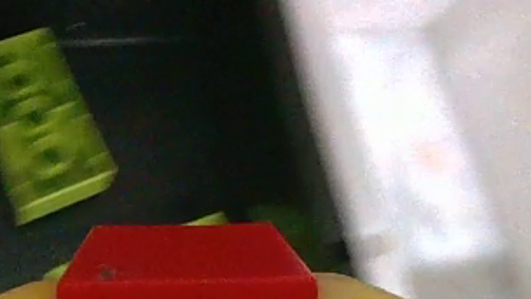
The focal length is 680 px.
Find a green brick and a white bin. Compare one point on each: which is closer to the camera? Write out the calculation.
Green brick: pixel (49, 147), depth ≈ 24.2 cm
White bin: pixel (503, 196), depth ≈ 28.7 cm
Compare the depths: 24.2 < 28.7
Answer: green brick
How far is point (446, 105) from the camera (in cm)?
31.6
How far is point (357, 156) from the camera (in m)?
0.20
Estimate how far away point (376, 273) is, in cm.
18.7
